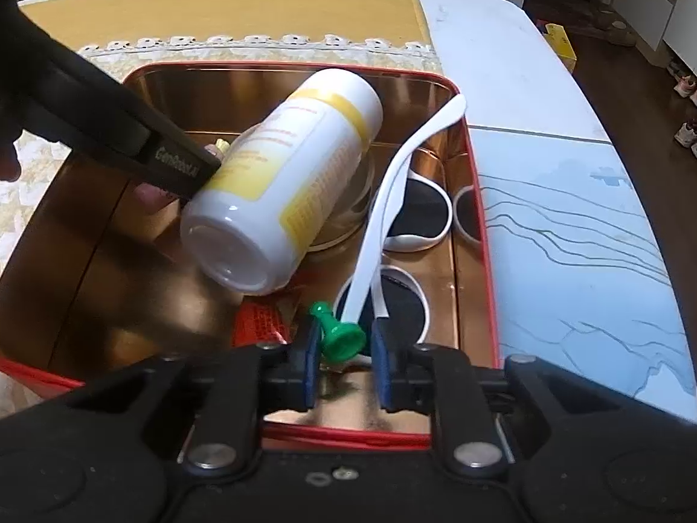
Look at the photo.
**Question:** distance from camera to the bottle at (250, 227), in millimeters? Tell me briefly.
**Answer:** The estimated depth of the bottle at (250, 227) from the camera is 143 millimeters.

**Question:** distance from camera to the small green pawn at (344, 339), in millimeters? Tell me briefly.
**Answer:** The estimated depth of the small green pawn at (344, 339) from the camera is 136 millimeters.

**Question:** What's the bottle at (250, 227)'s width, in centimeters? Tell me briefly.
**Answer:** The bottle at (250, 227) measures 4.6 centimeters across.

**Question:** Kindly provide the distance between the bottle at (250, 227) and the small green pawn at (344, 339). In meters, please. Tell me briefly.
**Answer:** distance from the bottle at (250, 227) to the small green pawn at (344, 339) is roughly 0.046 meters

